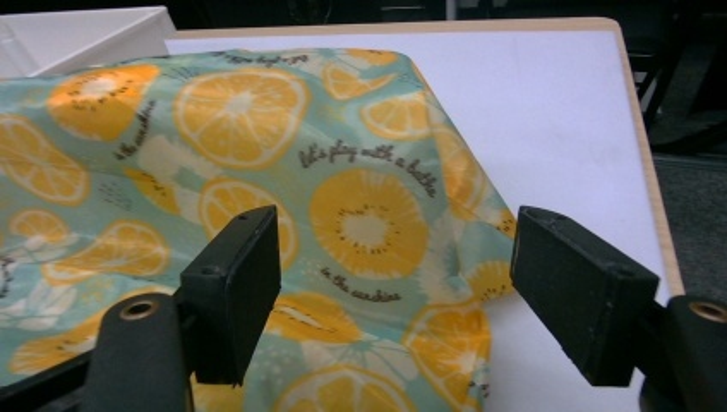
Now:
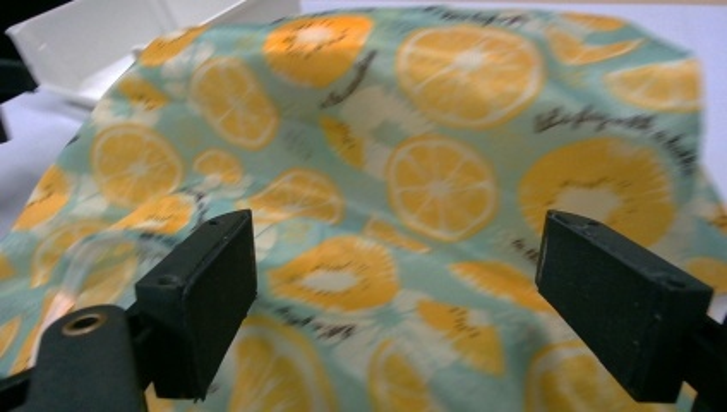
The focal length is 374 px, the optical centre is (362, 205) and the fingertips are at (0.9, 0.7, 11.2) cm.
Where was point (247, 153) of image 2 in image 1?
[68, 210]
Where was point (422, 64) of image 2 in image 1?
[196, 112]
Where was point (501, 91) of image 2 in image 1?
[266, 133]
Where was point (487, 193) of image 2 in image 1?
[287, 227]
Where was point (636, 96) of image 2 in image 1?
[381, 128]
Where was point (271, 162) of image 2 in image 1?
[95, 216]
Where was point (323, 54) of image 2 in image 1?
[106, 106]
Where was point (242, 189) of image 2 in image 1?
[63, 249]
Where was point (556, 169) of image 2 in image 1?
[330, 200]
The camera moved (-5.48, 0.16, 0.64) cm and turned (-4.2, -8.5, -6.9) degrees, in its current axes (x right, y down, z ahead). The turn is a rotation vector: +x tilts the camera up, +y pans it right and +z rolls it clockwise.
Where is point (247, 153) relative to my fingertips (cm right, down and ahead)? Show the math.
Match in image 1: (68, 210)
Lens distortion: small
Corrected for the turn = (68, 210) rotated by (4.2, 8.5, 6.9) degrees = (151, 154)
Disparity in x = 151 - 247 = -96 px
Pixels from centre = 151 - 362 = -211 px
Depth = (focal length * move right - pixels from centre * move ahead) / disparity = (374 * (-5.48) - (-211) * 0.64) / (-96) = (-2049.52 - (-135.04)) / (-96) = -1914.48 / (-96) = 19.9 cm
Right of the camera = (x - centre x) * depth / focal length = (247 - 362) * 19.9 / 374 = -6.1 cm
Down from the camera = (y - centre y) * depth / focal length = (153 - 205) * 19.9 / 374 = -2.8 cm
Offset = (right, down, depth) - fingertips = (-6.1, -2.8, 19.9) - (0.9, 0.7, 11.2) = (-7.0, -3.5, 8.7) cm
If I closed now, would that point be between the fingertips? no
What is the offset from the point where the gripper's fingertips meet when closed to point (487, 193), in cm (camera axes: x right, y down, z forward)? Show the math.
Match in image 1: (287, 227)
Lens distortion: small
Corrected for the turn = (287, 227) rotated by (4.2, 8.5, 6.9) degrees = (343, 194)
Disparity in x = 343 - 487 = -144 px
Pixels from centre = 343 - 362 = -19 px
Depth = (focal length * move right - pixels from centre * move ahead) / disparity = (374 * (-5.48) - (-19) * 0.64) / (-144) = (-2049.52 - (-12.16)) / (-144) = -2037.36 / (-144) = 14.1 cm
Right of the camera = (x - centre x) * depth / focal length = (487 - 362) * 14.1 / 374 = 4.7 cm
Down from the camera = (y - centre y) * depth / focal length = (193 - 205) * 14.1 / 374 = -0.5 cm
Offset = (right, down, depth) - fingertips = (4.7, -0.5, 14.1) - (0.9, 0.7, 11.2) = (3.8, -1.2, 2.9) cm
If I closed now, would that point be between the fingertips? no
